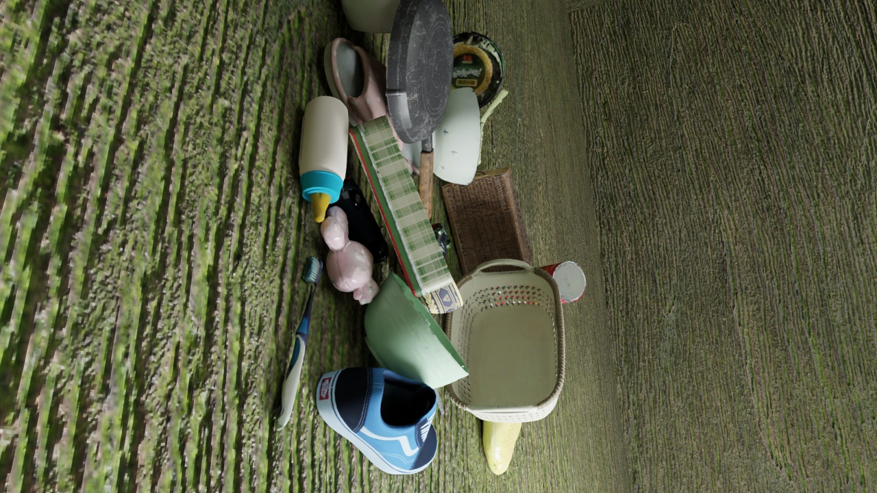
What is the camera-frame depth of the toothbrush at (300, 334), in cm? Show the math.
Edge pixels: (315, 257), (281, 429)
Actual size parallel to the image plane ≈ 17.3 cm
Apparent size = √((315 - 281)² + (429 - 257)²) = 175 px
Focal length ≈ 630 px
Depth = focal length × actual size / apparent size = 630 × 17.3 / 175 = 62.3 cm
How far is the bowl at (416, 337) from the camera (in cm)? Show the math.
Edge pixels: (389, 274), (464, 377)
Actual size parallel to the image plane ≈ 15.2 cm
Apparent size = √((464 - 389)² + (377 - 274)²) = 127 px
Depth = focal length × actual size / apparent size = 630 × 15.2 / 127 = 75.4 cm
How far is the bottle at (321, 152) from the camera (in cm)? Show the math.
Edge pixels: (326, 95), (318, 222)
Actual size parallel to the image plane ≈ 13.8 cm
Apparent size = √((326 - 318)² + (222 - 95)²) = 127 px
Depth = focal length × actual size / apparent size = 630 × 13.8 / 127 = 68.5 cm
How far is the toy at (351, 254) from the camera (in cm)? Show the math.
Edge pixels: (339, 207), (358, 302)
Actual size parallel to the image plane ≈ 10.8 cm
Apparent size = √((358 - 339)² + (302 - 207)²) = 97 px
Depth = focal length × actual size / apparent size = 630 × 10.8 / 97 = 70.1 cm
